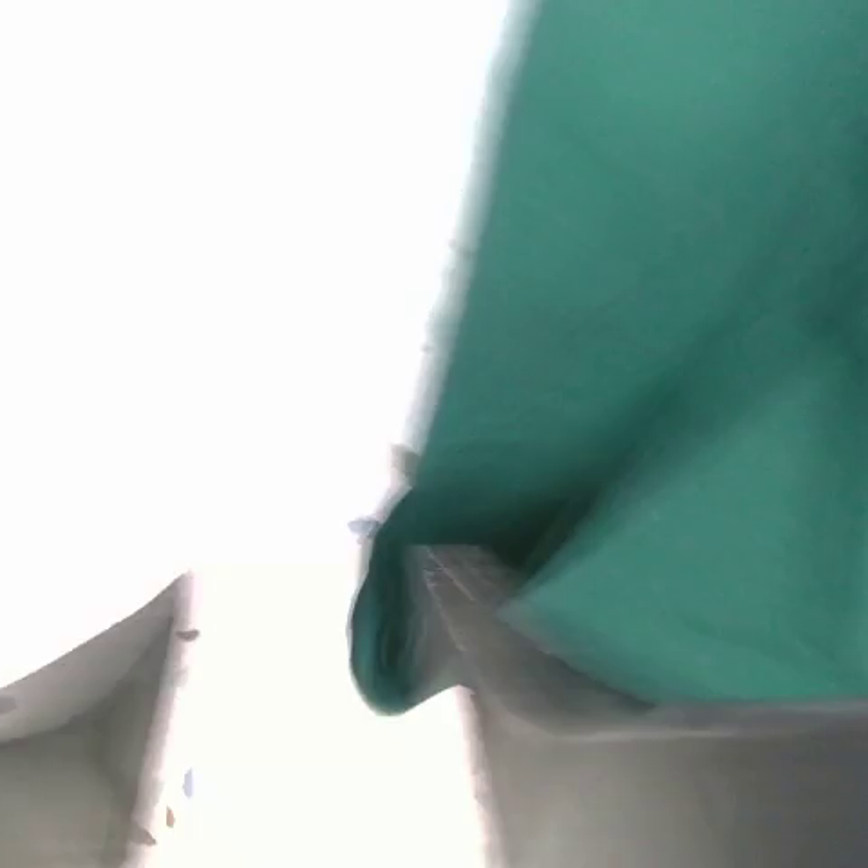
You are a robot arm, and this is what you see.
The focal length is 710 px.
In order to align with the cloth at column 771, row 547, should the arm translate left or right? Right
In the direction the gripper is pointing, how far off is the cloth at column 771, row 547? Approx. 70 mm
